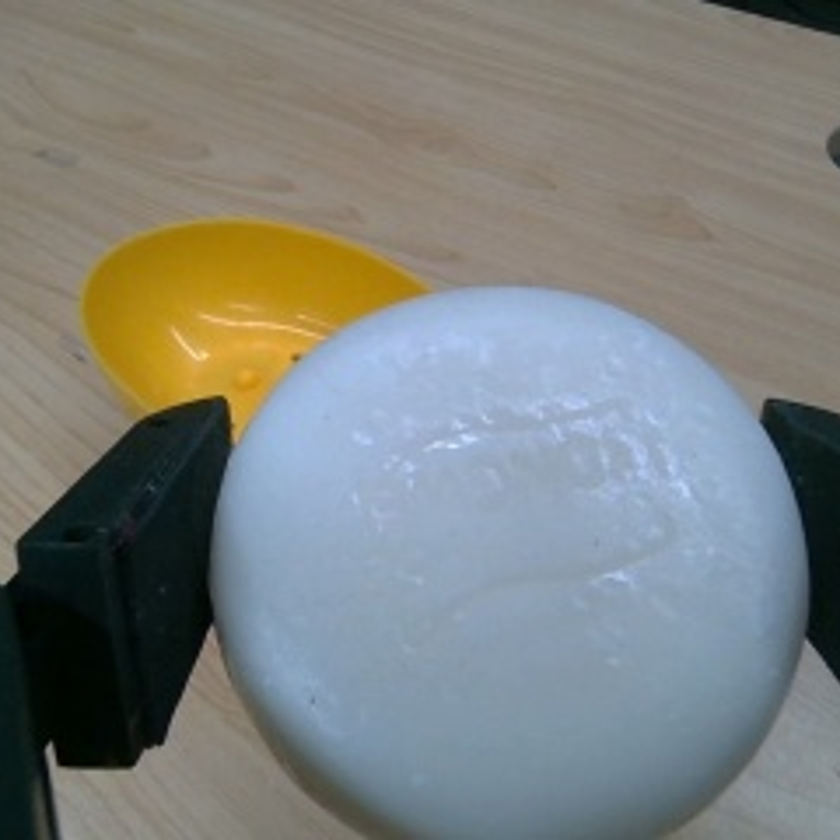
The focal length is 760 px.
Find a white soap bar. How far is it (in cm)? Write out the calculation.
Pixel: (509, 586)
Endpoints: (215, 563), (803, 563)
Span in the image = 803 - 215 = 588 px
Physical span ~ 6.2 cm
Distance = focal length * physical span / span in the image = 760 * 6.2 / 588 = 8.0 cm
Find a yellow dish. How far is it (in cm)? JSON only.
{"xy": [215, 295], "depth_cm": 23.7}
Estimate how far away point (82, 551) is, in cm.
6.6
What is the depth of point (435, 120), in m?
0.351
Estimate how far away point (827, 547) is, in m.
0.083
